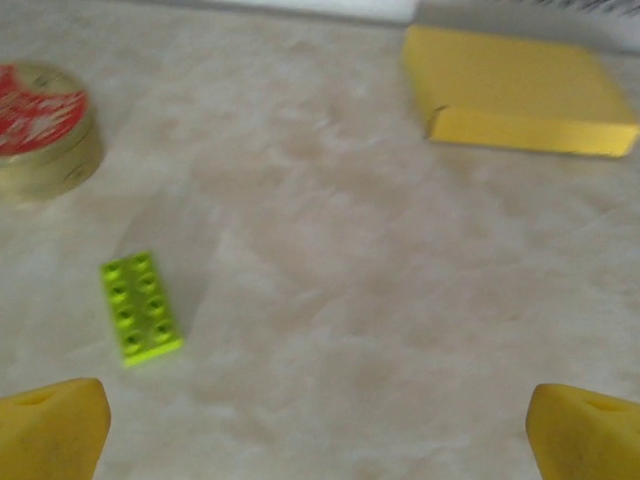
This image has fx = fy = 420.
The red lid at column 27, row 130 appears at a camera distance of twenty-six centimetres.
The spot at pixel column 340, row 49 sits forty-four centimetres from the camera.
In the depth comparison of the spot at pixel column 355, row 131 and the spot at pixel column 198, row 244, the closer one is the spot at pixel column 198, row 244.
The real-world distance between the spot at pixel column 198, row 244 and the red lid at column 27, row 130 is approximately thirteen centimetres.
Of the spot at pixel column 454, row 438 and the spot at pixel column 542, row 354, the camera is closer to the spot at pixel column 454, row 438.
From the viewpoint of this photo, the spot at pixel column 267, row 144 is thirty-four centimetres away.
